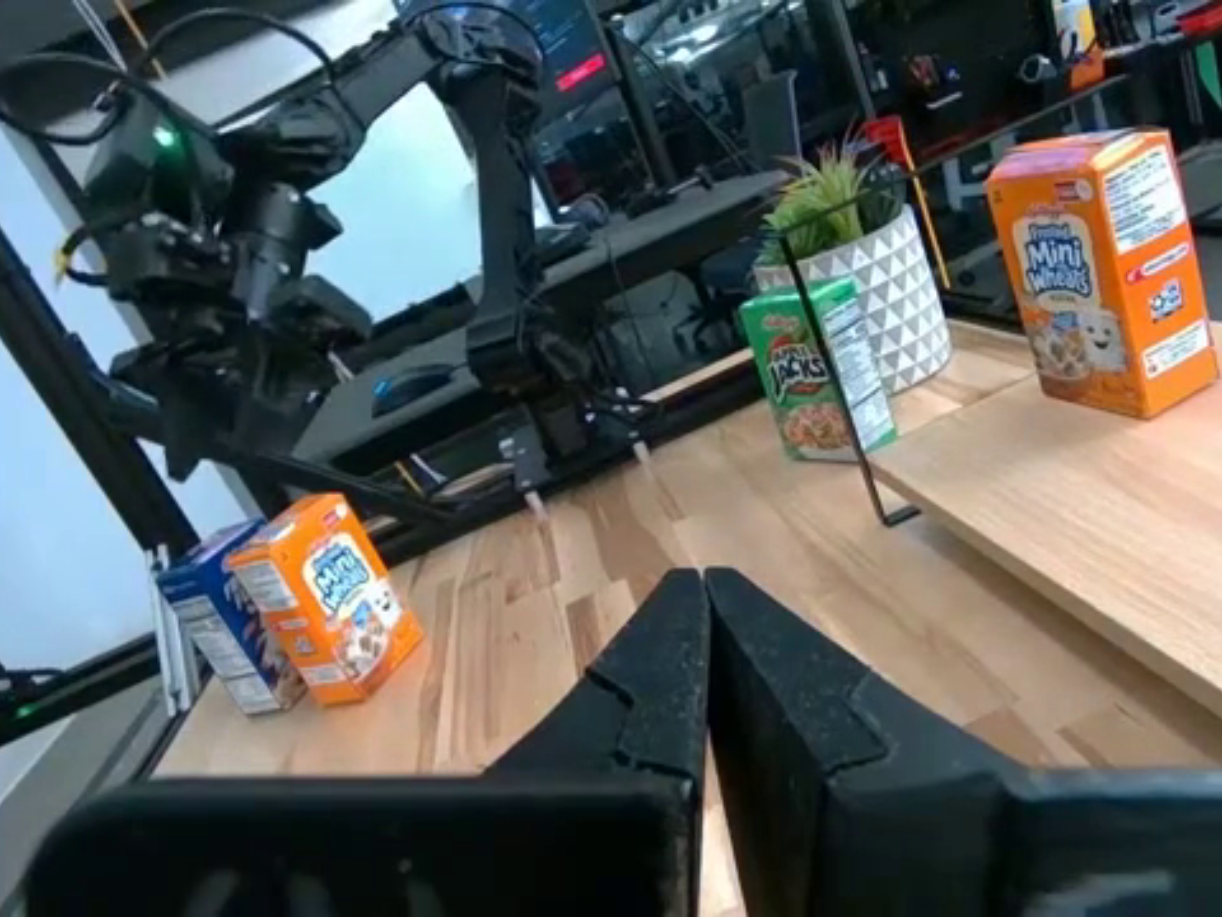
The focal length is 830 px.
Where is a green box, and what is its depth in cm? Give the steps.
Location: (805, 398)
Edges: (794, 288), (847, 458)
Size in pixels = √((847 − 794)² + (458 − 288)²) = 178 px
Real size ≈ 12.4 cm
Distance from the camera = focal length × real size / size in pixels = 830 × 12.4 / 178 = 57.8 cm
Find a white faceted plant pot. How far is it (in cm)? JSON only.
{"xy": [884, 258], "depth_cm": 62.0}
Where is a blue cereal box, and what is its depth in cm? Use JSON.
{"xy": [199, 587], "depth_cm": 54.7}
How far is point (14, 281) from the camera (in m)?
0.657
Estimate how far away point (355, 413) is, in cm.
118.8
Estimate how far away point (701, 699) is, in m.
0.071
